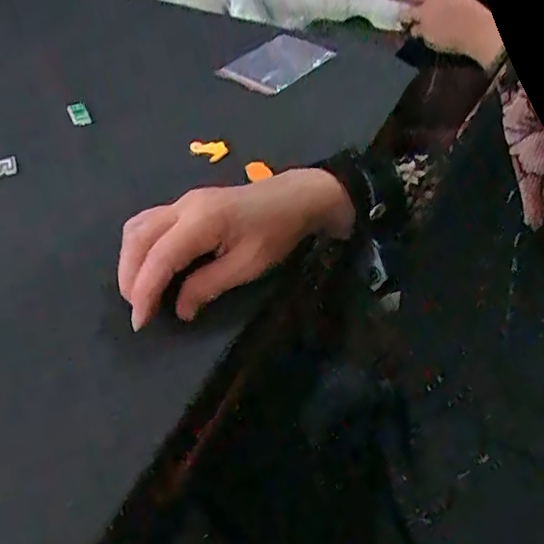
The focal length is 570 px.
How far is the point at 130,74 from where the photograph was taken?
0.77 m

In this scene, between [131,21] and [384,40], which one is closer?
[131,21]

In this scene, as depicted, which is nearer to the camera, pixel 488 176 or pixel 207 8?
pixel 488 176

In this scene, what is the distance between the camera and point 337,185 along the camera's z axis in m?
0.40

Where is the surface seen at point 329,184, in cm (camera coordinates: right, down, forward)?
(3.9, -6.0, 39.3)

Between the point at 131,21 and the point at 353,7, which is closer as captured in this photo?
the point at 131,21

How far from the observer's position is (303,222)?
0.37 meters

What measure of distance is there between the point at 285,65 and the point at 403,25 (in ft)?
1.10

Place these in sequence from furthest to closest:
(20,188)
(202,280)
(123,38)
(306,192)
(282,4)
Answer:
(282,4)
(123,38)
(20,188)
(306,192)
(202,280)

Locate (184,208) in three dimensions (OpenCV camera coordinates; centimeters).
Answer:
(-5.2, -3.8, 34.0)

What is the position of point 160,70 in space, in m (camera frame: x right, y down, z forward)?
(-0.162, -0.292, 0.831)

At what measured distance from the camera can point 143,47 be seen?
756mm

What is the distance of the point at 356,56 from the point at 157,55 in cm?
28.9

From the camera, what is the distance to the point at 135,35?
0.73 m

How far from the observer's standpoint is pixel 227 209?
0.34 metres

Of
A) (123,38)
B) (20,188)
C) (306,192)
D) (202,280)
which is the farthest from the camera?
(123,38)

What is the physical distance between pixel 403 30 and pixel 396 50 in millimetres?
30

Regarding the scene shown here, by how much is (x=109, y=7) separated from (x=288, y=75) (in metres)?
0.26

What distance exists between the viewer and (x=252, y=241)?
34.5 centimetres

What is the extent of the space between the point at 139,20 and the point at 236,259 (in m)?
0.52

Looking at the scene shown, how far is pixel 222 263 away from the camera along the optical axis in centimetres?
34.7

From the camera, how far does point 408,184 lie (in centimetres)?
41.5

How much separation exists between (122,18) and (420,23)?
39.5 cm
